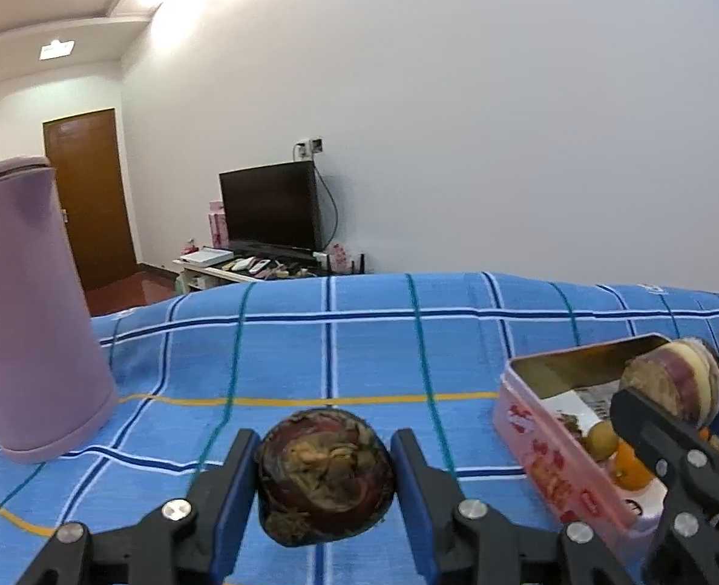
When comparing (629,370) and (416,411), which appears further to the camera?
(416,411)

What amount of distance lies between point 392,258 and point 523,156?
2.428 feet

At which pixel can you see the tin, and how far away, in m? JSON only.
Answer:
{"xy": [548, 459], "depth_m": 0.175}

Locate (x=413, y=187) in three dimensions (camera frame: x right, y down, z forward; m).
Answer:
(0.225, -0.438, 1.488)

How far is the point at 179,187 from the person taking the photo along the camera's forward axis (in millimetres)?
2780

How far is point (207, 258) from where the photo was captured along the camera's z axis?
2101 mm

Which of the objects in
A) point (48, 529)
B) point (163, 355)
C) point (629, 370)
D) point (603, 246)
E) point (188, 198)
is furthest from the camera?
point (188, 198)

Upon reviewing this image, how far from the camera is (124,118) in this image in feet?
10.981

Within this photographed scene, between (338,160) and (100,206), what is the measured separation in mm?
3323

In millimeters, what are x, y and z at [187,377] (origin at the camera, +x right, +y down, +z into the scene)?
(-150, 72, 293)

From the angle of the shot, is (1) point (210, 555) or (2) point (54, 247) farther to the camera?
(2) point (54, 247)

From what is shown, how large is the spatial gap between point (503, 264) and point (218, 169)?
1.975 meters

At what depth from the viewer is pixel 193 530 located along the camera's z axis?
0.061 metres

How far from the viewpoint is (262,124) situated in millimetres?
1953

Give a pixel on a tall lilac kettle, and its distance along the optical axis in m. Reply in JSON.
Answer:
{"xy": [12, 320], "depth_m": 0.173}

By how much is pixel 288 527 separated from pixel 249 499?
0.014m

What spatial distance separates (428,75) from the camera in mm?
1279

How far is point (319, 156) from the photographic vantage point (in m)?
1.754

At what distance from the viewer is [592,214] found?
1053 mm
